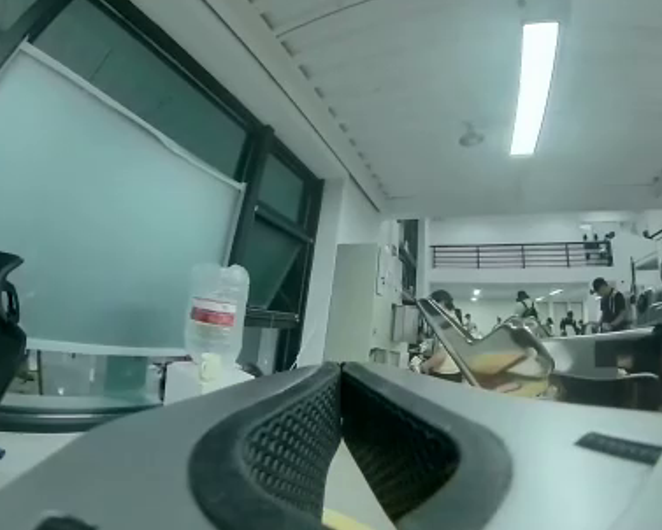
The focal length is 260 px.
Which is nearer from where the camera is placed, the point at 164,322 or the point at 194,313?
the point at 194,313

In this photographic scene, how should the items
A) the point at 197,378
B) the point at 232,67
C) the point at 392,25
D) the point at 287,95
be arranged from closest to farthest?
1. the point at 197,378
2. the point at 392,25
3. the point at 232,67
4. the point at 287,95

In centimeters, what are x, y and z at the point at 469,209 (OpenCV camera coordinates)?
(180.6, -69.9, 317.8)

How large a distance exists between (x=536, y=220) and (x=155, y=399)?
721.2 centimetres

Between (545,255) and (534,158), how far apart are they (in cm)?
391.8

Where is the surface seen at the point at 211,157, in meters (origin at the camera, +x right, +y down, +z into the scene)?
(-0.857, -0.760, 1.713)

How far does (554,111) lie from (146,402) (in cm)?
362.9

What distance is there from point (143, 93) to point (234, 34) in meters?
0.65

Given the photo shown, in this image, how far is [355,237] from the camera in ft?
9.66

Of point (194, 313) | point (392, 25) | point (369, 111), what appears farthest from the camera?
point (369, 111)

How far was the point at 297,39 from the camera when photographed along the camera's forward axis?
1427mm

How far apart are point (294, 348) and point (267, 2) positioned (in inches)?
106.44

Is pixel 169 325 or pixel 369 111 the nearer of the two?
pixel 169 325

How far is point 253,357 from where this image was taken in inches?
99.01

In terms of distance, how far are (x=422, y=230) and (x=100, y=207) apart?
533.1 cm

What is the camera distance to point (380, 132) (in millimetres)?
2307

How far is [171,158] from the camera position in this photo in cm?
136.1

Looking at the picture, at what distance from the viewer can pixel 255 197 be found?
1879mm

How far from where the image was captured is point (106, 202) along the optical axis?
106.9 centimetres

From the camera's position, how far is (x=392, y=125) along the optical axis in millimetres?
2192

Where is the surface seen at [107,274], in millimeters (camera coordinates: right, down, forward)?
(-1114, 69, 1114)

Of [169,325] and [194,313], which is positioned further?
[169,325]

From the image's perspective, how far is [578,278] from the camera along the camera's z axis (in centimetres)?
459.7
